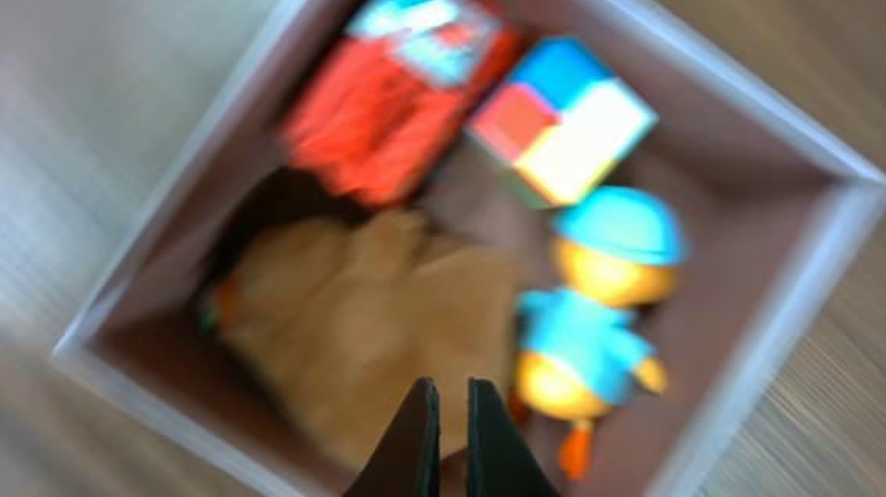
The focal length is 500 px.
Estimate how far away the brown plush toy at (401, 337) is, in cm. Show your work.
Real span ≈ 11.7 cm
Edge pixels: (241, 355), (511, 325)
Span in the image = √((511 − 241)² + (355 − 325)²) = 272 px
Distance = focal length × real span / span in the image = 500 × 11.7 / 272 = 21.5 cm
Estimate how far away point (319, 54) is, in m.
0.19
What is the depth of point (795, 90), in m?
0.25
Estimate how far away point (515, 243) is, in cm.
24.6
